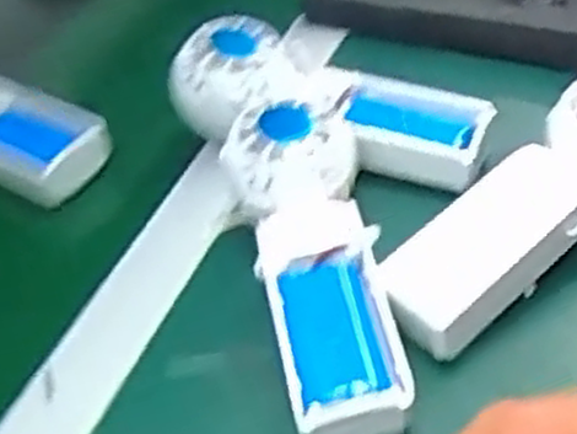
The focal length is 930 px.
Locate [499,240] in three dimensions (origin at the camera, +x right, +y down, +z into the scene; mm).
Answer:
(92, 10, 405)

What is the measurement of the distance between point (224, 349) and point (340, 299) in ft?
0.191

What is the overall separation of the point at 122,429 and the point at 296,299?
8.8 centimetres

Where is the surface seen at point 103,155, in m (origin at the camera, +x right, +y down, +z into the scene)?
(-0.103, -0.035, 0.528)

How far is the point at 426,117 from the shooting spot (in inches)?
19.54

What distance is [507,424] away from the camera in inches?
11.20

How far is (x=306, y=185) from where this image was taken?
43.2 cm

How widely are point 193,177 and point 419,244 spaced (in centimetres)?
14.3

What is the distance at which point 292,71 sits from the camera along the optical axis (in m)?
0.497

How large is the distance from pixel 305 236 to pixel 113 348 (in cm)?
9.7

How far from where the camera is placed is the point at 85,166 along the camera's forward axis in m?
0.517

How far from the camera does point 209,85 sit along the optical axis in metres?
0.487

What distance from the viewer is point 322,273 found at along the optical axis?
1.330 feet

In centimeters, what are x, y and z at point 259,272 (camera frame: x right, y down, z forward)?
(-1.2, 2.4, 41.6)

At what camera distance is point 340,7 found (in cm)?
57.6

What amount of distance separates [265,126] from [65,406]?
0.150m

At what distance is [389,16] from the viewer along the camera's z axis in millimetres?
564

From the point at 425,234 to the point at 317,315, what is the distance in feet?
0.211
